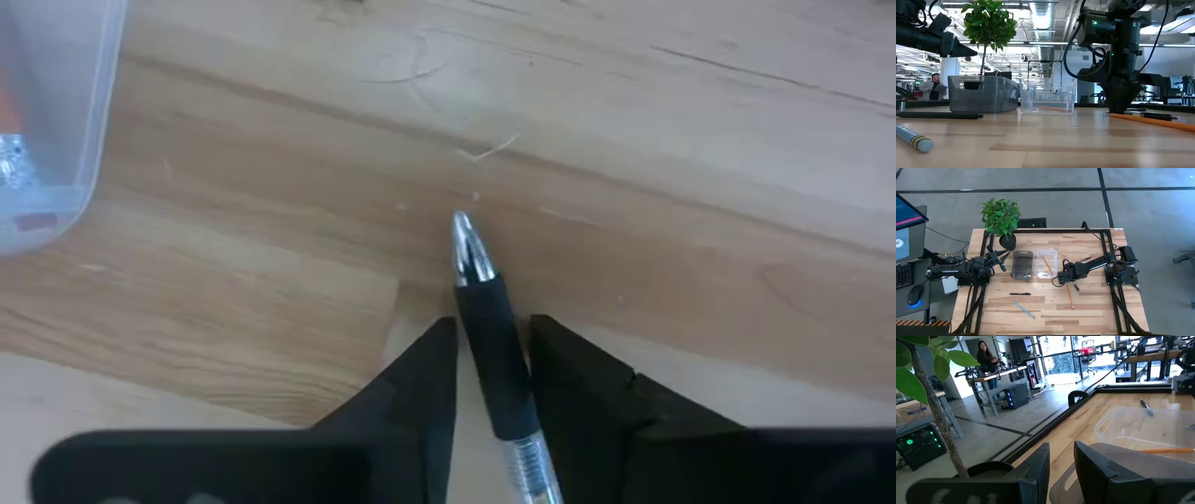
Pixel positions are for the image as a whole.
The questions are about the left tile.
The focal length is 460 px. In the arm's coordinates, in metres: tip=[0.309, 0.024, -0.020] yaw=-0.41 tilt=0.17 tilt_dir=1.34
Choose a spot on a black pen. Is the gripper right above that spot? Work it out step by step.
Black pen: at (483, 315)
Going straight down, the gripper lands at: (494, 331)
Error right in the image ~ -0.002 m
Error up in the image ~ 0.006 m
Image right, in the arm's axes = (cos(yaw), sin(yaw)) = (cos(-0.41), sin(-0.41)) = (0.917, -0.399)
Image up, in the arm's axes = (-sin(yaw), cos(yaw)) = (0.399, 0.917)
Move = error right * image right + error up * image up = -0.002 * (0.917, -0.399) + 0.006 * (0.399, 0.917) = (0.001, 0.006) m
Goal = tip + move = (0.309, 0.024) + (0.001, 0.006) = (0.310, 0.030) m
Distance to move = sqrt(0.001**2 + 0.006**2) = 0.006 m
Lined up (within 0.02 m)? 0.006 < 0.02, so yes
